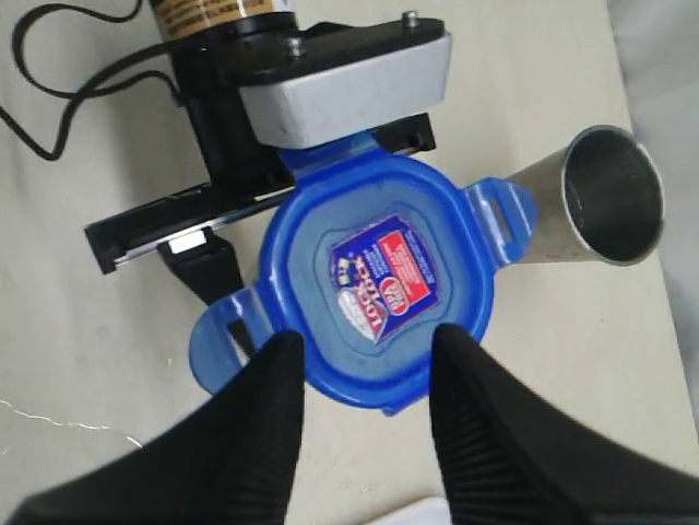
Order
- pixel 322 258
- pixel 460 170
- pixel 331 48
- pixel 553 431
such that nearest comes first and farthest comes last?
pixel 553 431, pixel 331 48, pixel 322 258, pixel 460 170

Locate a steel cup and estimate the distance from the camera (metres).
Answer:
(601, 201), 0.392 metres

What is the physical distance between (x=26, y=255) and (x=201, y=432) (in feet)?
0.944

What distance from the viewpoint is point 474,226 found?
9.53 inches

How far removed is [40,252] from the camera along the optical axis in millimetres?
313

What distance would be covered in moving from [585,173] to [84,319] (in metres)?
0.342

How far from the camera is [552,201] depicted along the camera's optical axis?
1.102 feet

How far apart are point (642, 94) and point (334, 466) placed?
45.7cm

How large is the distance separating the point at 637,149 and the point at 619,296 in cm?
20.5

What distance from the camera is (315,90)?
0.570 ft

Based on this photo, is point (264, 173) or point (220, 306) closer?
point (220, 306)

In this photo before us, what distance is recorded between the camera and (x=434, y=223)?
0.234 m

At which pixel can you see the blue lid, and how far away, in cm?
(382, 275), 21.8 cm

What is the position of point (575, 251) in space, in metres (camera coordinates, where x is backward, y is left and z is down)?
(-0.329, -0.138, 0.007)

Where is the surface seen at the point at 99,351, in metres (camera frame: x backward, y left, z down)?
(-0.318, 0.145, 0.065)

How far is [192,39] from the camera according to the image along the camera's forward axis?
208 millimetres

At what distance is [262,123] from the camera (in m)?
0.184

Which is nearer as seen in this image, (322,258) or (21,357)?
(322,258)

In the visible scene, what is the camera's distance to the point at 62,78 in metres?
0.331
